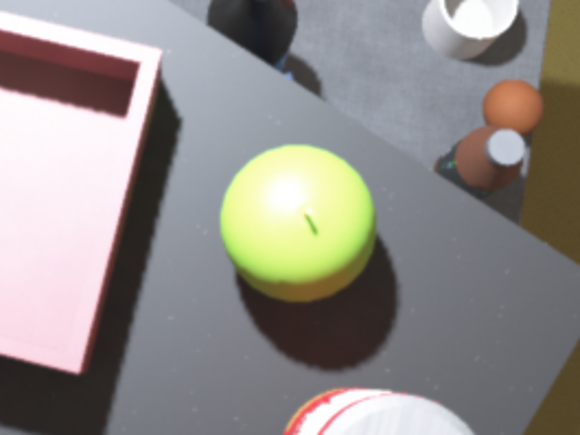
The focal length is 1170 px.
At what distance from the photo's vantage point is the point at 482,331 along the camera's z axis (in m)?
0.562

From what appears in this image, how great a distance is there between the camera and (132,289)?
0.547 metres

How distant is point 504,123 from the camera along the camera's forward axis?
112.7 cm

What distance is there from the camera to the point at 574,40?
218.9 centimetres

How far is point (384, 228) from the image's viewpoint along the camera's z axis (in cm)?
56.3

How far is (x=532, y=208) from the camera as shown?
2141 mm

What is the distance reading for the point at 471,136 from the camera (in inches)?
41.35
